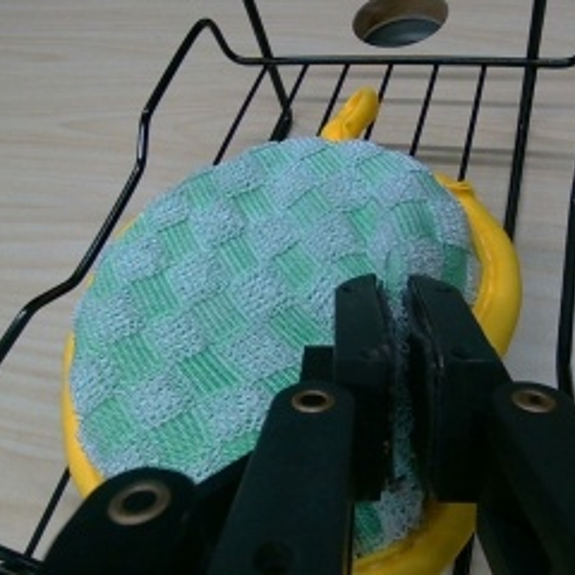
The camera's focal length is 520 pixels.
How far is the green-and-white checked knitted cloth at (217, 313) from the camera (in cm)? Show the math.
Actual size ~ 9.3 cm
Edge pixels: (78, 409), (427, 172)
Size in the image = sqrt((427 - 78)**2 + (409 - 172)**2) = 422 px
Distance from the camera = focal length * actual size / size in the image = 520 * 9.3 / 422 = 11.5 cm
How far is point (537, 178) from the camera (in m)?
0.202
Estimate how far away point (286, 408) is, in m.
0.070
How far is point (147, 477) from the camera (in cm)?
6.1
